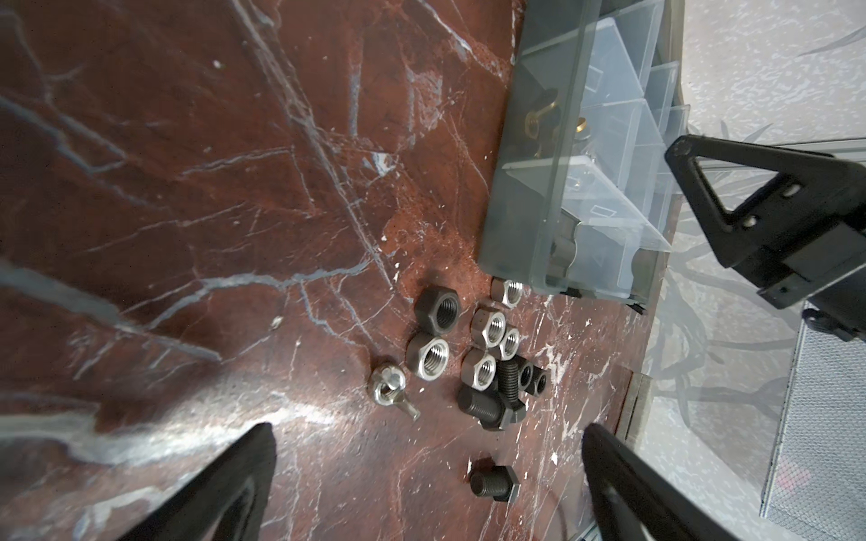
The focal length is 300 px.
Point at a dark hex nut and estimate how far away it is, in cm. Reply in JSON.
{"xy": [437, 307], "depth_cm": 16.4}
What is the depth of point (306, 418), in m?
0.136
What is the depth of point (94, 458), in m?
0.091
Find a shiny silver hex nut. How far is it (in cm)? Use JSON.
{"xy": [488, 320], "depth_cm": 20.3}
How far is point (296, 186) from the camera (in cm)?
11.8
